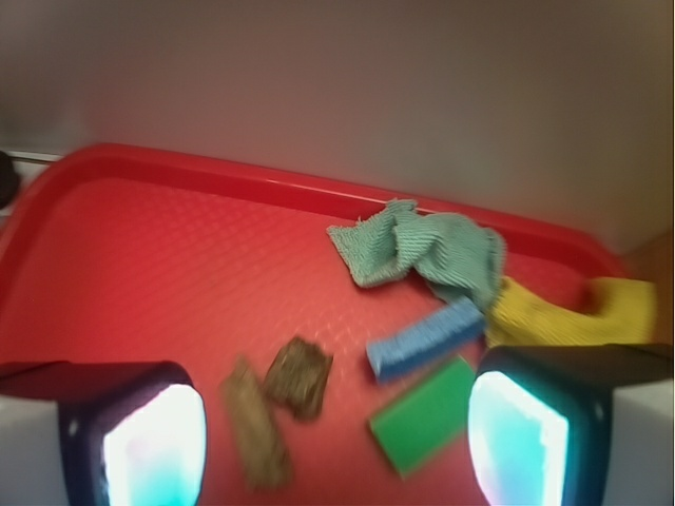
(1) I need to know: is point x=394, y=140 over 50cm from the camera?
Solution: No.
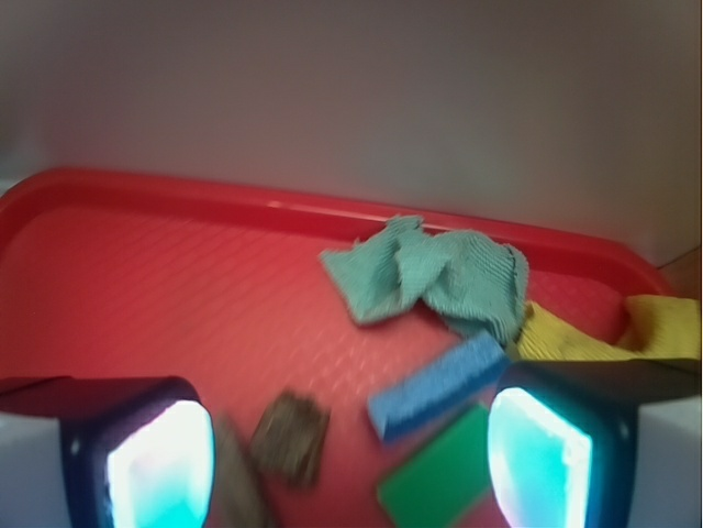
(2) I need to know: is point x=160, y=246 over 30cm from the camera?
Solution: No.
